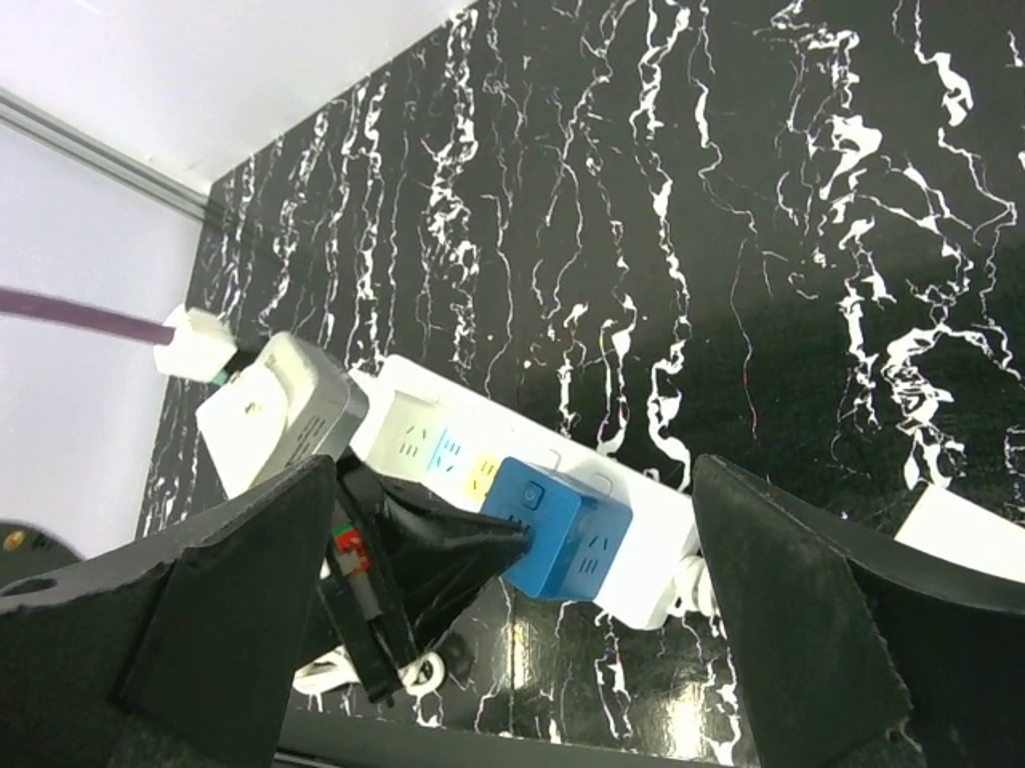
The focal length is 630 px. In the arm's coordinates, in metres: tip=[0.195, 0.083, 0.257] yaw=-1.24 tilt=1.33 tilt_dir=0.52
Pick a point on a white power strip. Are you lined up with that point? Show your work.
White power strip: at (428, 431)
Where the gripper would land, going straight down: (793, 570)
Gap right in the image ≈ -0.223 m
Gap up in the image ≈ 0.110 m
Image right, in the arm's axes = (cos(yaw), sin(yaw)) = (cos(-1.24), sin(-1.24)) = (0.325, -0.946)
Image up, in the arm's axes = (-sin(yaw), cos(yaw)) = (0.946, 0.325)
Move = gap right · image right + gap up · image up = -0.223 · (0.325, -0.946) + 0.110 · (0.946, 0.325) = (0.032, 0.247) m
Target = tip + move = (0.195, 0.083) + (0.032, 0.247) = (0.227, 0.330) m
Length of the move = √(0.032² + 0.247²) = 0.249 m
Lined up (within 0.02 m)? 0.249 ≥ 0.02, so no
